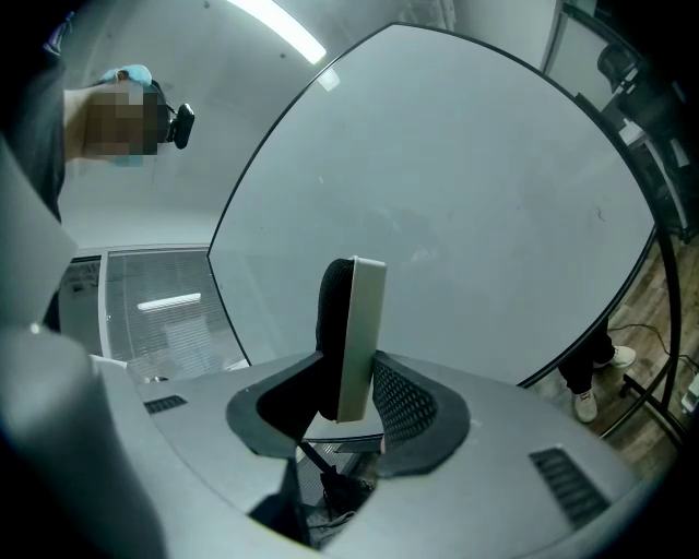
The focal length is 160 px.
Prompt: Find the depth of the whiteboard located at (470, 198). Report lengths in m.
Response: 0.191

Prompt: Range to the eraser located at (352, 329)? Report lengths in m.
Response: 0.091

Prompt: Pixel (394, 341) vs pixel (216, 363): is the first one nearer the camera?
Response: Yes.

